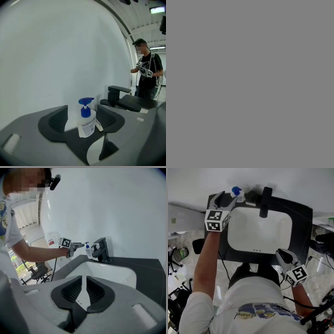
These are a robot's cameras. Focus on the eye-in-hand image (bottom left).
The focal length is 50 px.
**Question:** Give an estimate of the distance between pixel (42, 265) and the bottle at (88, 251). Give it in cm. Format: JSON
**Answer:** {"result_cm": 201.9}

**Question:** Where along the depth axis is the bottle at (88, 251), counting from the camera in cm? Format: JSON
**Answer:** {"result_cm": 46.3}

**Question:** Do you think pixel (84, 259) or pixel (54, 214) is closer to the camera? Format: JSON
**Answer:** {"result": "pixel (84, 259)"}

